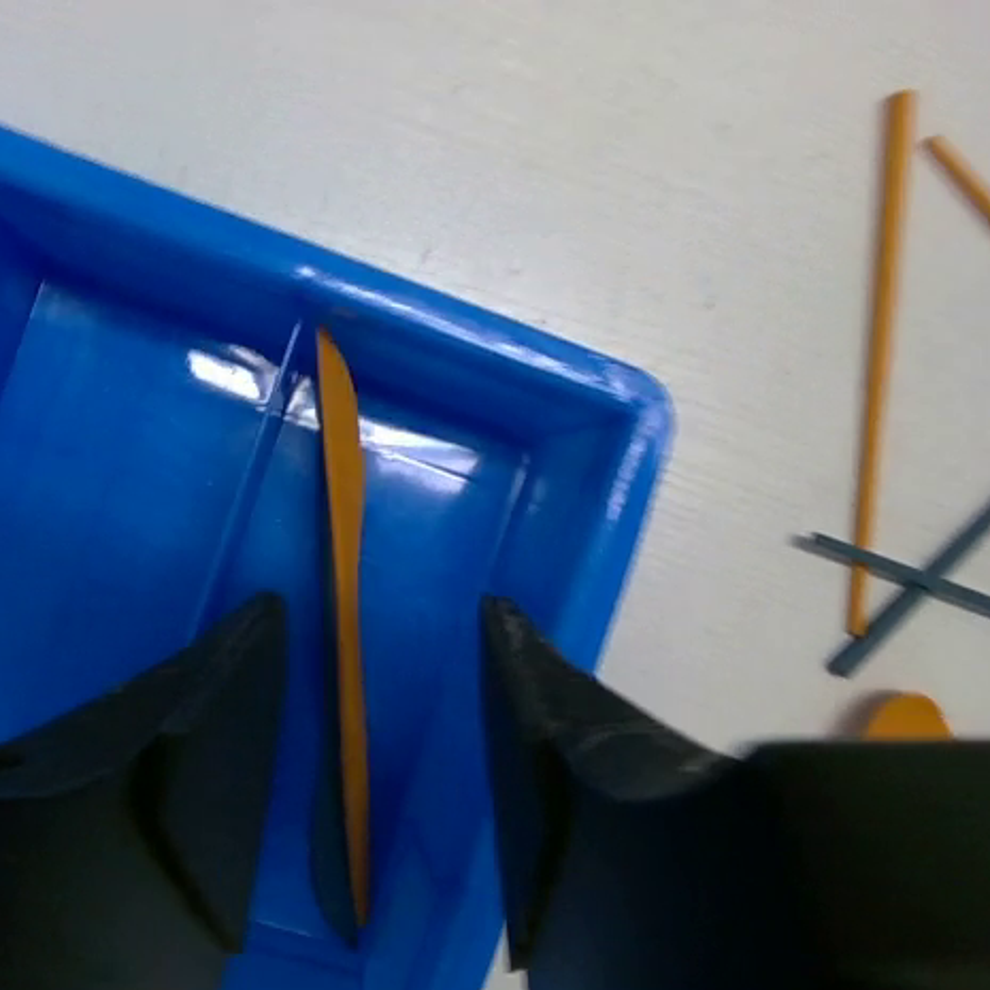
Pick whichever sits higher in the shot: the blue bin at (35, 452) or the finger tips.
the blue bin at (35, 452)

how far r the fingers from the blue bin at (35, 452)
155 millimetres

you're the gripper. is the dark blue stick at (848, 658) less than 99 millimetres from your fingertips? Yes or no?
no

